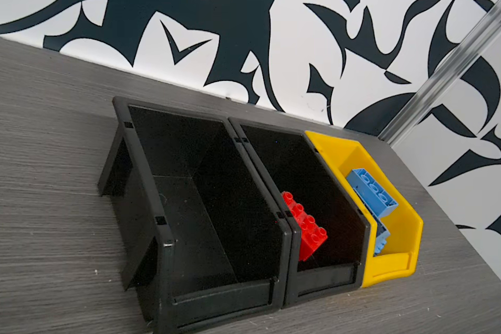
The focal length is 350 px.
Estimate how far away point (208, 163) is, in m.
0.37
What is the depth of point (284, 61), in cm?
65.6
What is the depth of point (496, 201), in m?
0.76
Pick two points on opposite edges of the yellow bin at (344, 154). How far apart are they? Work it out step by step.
Real size ≈ 18.4 cm
Edge pixels: (350, 139), (401, 277)
Size in the image = √((401 - 350)² + (277 - 139)²) = 147 px
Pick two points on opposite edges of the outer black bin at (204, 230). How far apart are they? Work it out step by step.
Real size ≈ 18.3 cm
Edge pixels: (164, 107), (225, 321)
Size in the image = √((225 - 164)² + (321 - 107)²) = 223 px
